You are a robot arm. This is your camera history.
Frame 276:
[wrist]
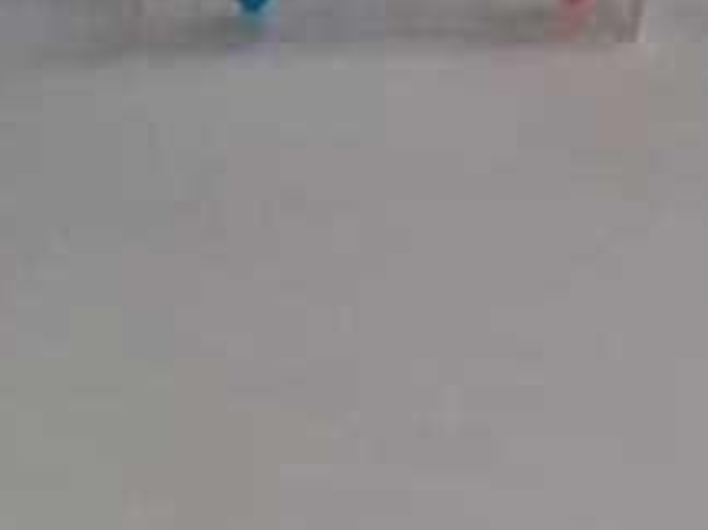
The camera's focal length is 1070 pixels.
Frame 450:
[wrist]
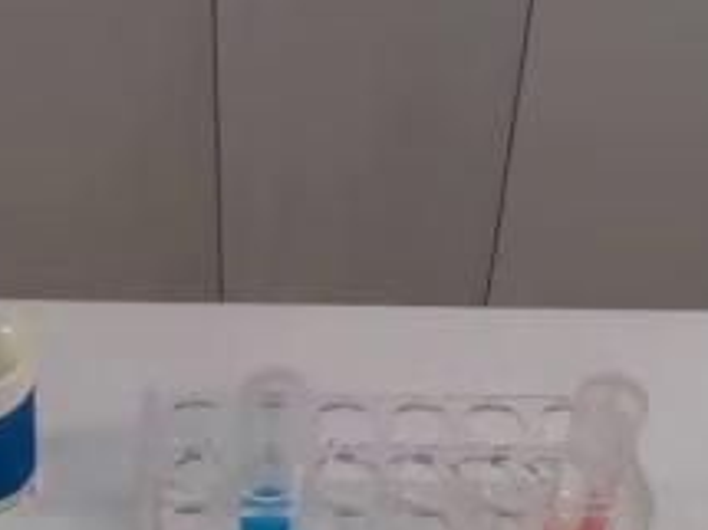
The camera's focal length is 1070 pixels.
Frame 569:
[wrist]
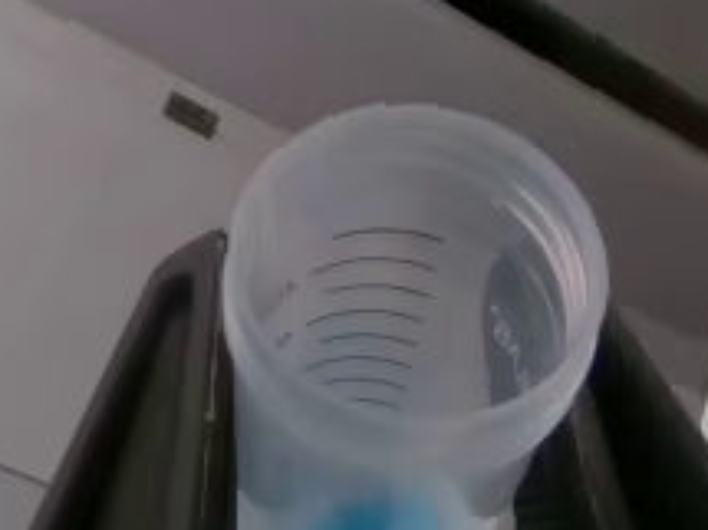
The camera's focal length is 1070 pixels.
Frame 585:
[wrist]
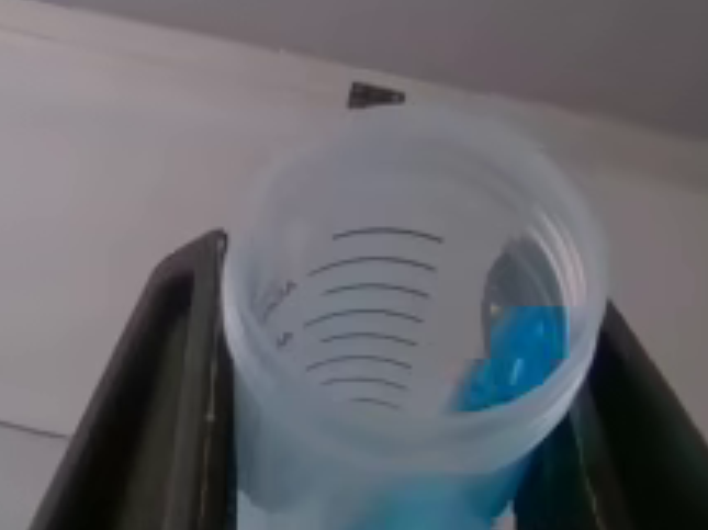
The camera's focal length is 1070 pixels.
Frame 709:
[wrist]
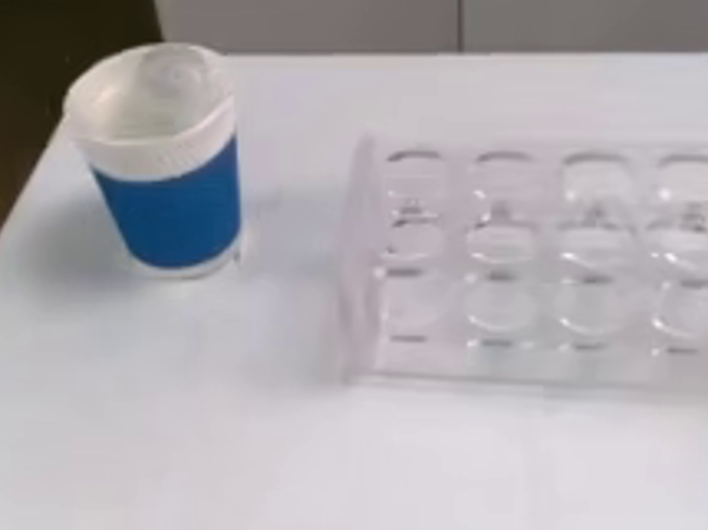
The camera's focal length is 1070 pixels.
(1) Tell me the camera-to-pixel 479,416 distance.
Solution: 44.4 cm
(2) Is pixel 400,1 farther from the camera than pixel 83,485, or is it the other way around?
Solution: pixel 400,1
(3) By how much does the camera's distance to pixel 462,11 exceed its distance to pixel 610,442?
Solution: 100.0 cm
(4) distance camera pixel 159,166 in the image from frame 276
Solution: 40.9 cm
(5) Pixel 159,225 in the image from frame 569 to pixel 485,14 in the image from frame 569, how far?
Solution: 87.8 cm
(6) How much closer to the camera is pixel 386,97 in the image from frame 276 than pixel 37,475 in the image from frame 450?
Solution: 11.4 cm
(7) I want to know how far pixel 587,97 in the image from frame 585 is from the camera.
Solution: 106.0 cm
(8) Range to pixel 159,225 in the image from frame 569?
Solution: 87.1 cm
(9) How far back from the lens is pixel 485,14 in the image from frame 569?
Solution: 160.4 cm
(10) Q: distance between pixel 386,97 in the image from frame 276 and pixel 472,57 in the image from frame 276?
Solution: 5.2 cm
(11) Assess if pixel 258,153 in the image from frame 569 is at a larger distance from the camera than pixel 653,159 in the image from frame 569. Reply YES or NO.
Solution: NO
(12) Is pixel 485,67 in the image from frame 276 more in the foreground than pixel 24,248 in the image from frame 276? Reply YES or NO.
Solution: NO
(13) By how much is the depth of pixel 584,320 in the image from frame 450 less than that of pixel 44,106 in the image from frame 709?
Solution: 130.0 cm
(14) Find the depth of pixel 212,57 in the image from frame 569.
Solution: 104.6 cm
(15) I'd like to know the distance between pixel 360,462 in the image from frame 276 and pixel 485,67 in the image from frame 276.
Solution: 23.5 cm
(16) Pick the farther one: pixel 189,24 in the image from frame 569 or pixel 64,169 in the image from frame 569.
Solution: pixel 189,24 in the image from frame 569
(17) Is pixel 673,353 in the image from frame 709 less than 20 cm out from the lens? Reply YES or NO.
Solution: NO
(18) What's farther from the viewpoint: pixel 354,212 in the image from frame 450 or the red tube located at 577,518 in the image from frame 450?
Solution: pixel 354,212 in the image from frame 450
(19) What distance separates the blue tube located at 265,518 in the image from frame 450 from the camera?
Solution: 48.8 cm
